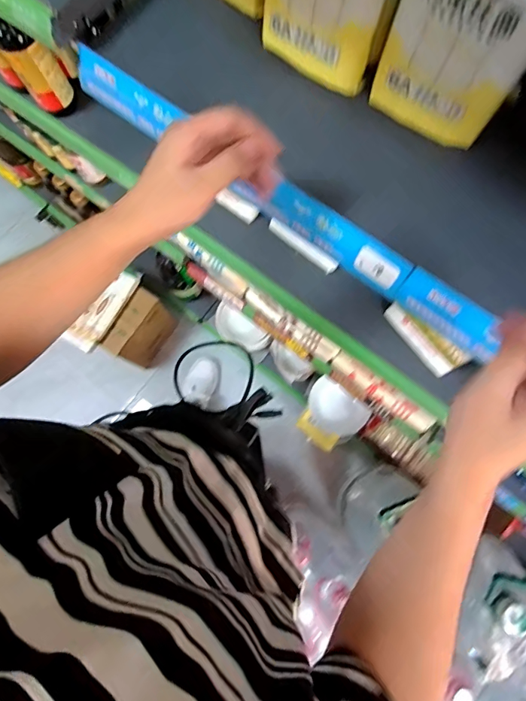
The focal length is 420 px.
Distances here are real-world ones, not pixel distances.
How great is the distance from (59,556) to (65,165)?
1051mm

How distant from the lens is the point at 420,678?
310 millimetres

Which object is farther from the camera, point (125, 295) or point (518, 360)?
point (125, 295)

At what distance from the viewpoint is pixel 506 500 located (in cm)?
88.5

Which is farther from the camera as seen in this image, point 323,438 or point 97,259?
point 323,438

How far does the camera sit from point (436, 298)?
1.310 feet

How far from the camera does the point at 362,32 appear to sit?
0.397 m

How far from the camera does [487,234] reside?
50.0cm

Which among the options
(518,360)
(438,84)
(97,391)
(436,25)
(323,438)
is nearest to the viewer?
(518,360)

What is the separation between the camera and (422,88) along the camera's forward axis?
0.399 metres

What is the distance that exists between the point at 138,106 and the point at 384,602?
0.535 meters

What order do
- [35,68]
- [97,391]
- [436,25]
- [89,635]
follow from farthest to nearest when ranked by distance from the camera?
[97,391] → [35,68] → [436,25] → [89,635]

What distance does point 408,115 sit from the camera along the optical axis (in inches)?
16.93

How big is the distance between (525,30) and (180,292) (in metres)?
1.085

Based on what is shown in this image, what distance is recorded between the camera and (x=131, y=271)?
1.247 metres

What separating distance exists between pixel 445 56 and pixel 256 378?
102.3cm

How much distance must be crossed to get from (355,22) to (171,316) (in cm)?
108.2

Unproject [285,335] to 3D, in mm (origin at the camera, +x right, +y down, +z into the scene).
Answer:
(53, -36, 972)

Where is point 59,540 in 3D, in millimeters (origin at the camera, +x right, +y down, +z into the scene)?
(-109, 102, 231)

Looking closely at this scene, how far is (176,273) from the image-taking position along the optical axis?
3.946ft

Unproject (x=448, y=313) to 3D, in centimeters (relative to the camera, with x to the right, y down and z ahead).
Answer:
(17.8, -3.6, 40.1)

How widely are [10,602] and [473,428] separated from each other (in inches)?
10.74

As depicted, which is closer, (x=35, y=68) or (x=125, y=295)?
(x=35, y=68)
